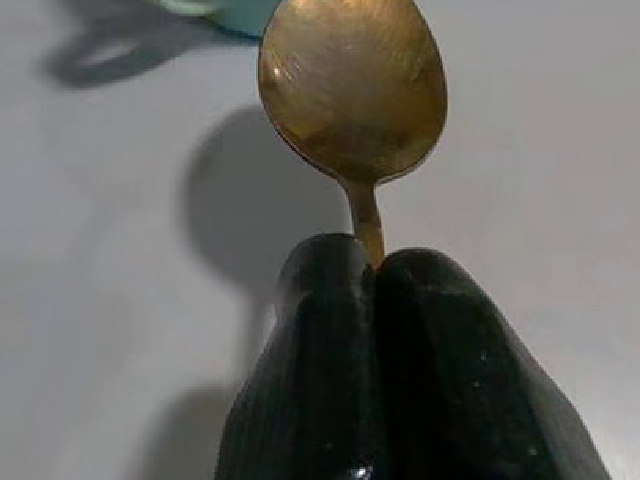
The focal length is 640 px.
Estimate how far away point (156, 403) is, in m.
0.122
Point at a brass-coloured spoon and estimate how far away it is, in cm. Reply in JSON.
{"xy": [354, 73], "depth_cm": 13.1}
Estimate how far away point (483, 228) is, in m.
0.149
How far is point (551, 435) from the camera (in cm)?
6.1
